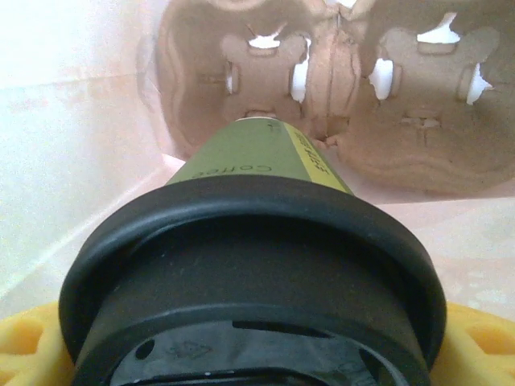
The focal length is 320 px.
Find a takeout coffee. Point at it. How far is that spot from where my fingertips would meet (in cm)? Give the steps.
Where the fingertips would meet: pixel (262, 308), depth ~ 9.3 cm
Takeout coffee: pixel (257, 265), depth ~ 5.0 cm
Forward = object depth - fingertip depth = 5.0 - 9.3 = -4.3 cm
Right of the fingertips ~ -0.1 cm
Down from the fingertips ~ -2.3 cm
Distance = sqrt(forward**2 + right**2 + down**2) = sqrt((-4.3)**2 + (-0.1)**2 + (-2.3)**2) = 4.9 cm
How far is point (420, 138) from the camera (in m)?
0.15
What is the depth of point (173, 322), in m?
0.05
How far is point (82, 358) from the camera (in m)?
0.05
